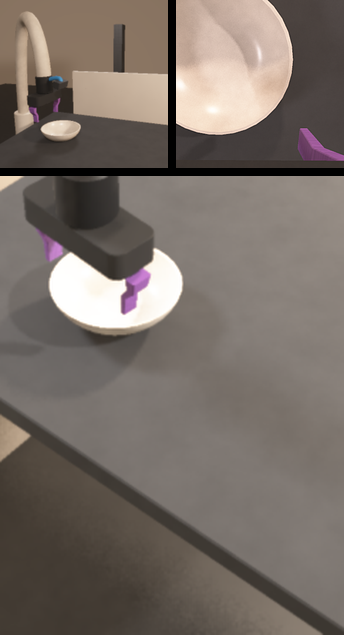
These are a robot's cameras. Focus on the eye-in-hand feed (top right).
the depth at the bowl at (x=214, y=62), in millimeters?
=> 190 millimeters.
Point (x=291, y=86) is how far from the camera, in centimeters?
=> 21.0 centimeters.
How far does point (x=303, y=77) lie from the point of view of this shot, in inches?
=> 8.2 inches.
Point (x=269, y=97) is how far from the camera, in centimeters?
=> 18.0 centimeters.
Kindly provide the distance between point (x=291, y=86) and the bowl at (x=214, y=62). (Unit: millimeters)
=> 96 millimeters.
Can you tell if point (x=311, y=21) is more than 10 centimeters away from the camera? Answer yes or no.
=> Yes.
